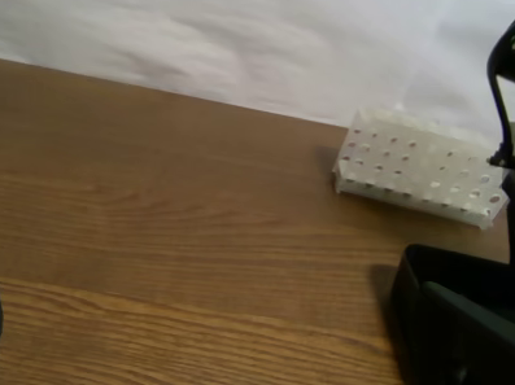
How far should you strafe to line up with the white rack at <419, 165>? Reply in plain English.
That's 21.8 centimeters right.
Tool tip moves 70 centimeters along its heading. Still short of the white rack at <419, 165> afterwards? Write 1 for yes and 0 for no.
0
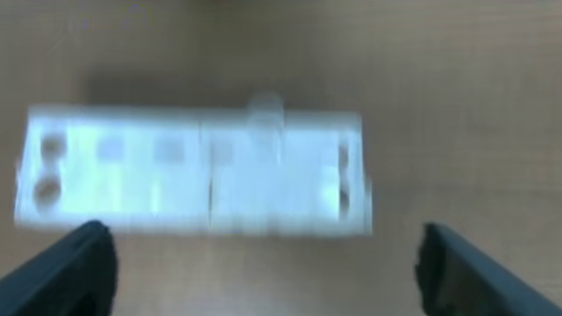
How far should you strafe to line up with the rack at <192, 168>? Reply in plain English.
That's 4.0 centimeters left.
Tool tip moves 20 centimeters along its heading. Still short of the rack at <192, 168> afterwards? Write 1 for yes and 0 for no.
0
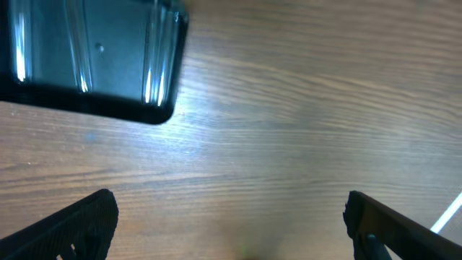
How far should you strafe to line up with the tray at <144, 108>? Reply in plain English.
That's 10.8 centimeters left.
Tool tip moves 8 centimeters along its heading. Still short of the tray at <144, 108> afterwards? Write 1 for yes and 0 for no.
1
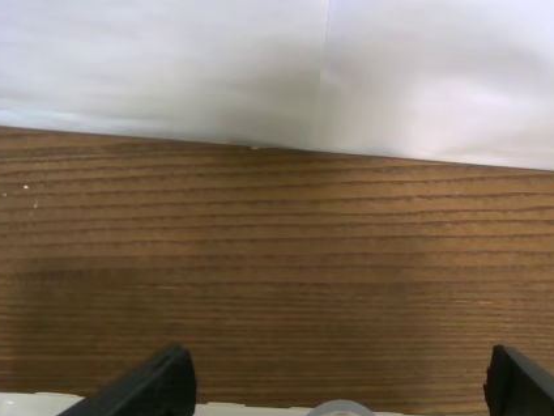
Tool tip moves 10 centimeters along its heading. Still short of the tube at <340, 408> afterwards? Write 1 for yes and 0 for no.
0
